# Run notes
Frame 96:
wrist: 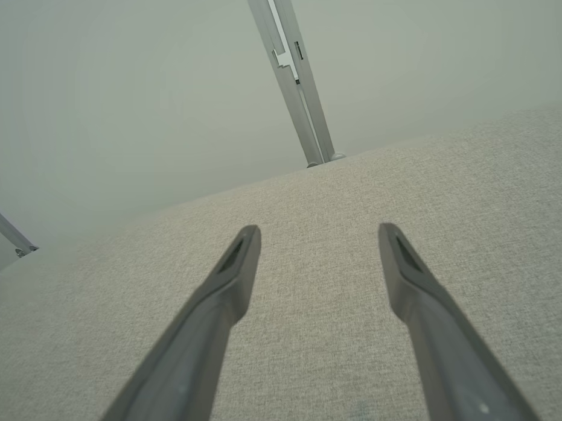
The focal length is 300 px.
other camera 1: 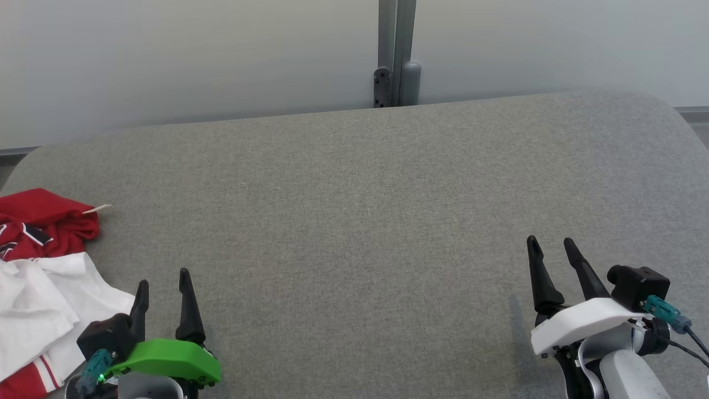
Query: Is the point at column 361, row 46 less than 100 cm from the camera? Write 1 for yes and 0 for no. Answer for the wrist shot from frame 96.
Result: 1
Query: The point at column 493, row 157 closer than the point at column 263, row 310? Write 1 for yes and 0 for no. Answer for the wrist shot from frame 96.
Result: 0
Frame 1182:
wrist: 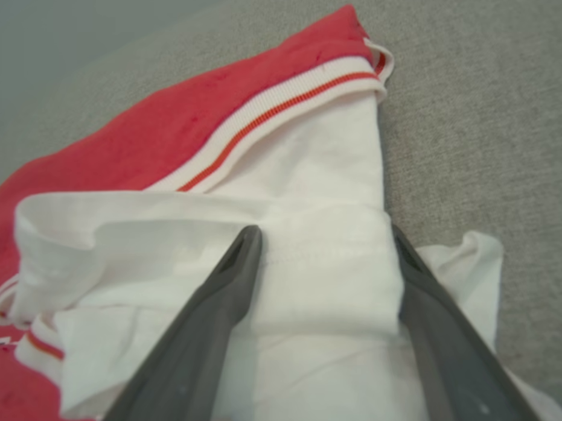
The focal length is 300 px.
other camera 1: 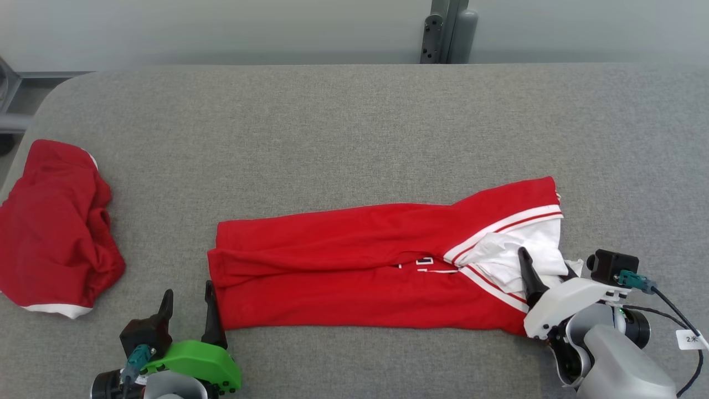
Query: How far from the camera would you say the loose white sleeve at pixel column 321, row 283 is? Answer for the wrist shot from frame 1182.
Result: Estimated at 8.3 cm.
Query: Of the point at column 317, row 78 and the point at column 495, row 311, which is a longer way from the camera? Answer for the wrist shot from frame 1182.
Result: the point at column 317, row 78
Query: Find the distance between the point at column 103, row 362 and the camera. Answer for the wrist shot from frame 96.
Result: Looks like 26.5 cm.
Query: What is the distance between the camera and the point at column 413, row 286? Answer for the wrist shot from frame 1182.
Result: 7.4 cm, roughly.
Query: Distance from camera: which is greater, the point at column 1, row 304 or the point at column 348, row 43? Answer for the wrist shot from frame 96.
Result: The point at column 348, row 43, by depth.
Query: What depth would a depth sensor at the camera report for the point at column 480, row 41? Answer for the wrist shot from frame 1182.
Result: 11.1 cm.
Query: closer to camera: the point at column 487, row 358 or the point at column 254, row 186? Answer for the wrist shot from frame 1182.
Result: That's the point at column 487, row 358.
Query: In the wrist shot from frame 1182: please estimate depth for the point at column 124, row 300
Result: Depth: 10.2 cm.
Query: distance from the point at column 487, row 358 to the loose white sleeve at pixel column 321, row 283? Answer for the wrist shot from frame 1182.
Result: Somewhere around 4.2 cm.
